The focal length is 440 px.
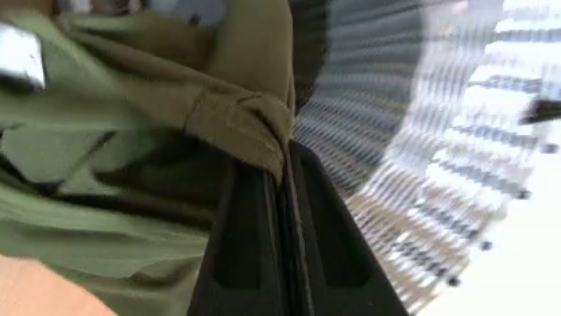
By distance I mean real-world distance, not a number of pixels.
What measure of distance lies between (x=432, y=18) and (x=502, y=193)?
17.0cm

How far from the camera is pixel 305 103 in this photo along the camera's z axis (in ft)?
1.875

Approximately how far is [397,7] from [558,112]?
0.603 ft

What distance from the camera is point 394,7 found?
17.53 inches

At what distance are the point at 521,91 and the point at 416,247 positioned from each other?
0.142 metres

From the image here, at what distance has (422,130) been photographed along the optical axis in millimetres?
415

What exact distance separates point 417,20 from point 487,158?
0.149m

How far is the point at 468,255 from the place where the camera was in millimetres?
335

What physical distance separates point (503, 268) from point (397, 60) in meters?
0.407

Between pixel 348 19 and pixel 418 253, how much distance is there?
0.270 meters

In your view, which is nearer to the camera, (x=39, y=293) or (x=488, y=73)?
(x=488, y=73)

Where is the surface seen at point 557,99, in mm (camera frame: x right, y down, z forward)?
(194, -41, 325)

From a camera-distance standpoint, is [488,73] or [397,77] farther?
[397,77]

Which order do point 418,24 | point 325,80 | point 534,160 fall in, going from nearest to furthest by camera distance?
point 534,160 < point 418,24 < point 325,80

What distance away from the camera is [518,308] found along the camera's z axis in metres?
0.643

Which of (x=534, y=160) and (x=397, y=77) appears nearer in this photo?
(x=534, y=160)

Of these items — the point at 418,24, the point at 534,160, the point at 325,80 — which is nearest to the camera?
the point at 534,160

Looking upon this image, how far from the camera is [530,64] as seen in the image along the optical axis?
33.8 centimetres

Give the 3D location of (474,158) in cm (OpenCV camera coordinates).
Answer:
(15.5, 0.1, 36.6)

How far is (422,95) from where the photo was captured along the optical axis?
42.1cm

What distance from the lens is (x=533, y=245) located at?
0.658 m

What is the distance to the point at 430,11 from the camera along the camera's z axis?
0.410 metres

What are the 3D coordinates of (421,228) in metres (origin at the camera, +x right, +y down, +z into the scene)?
(0.116, 0.059, 0.374)
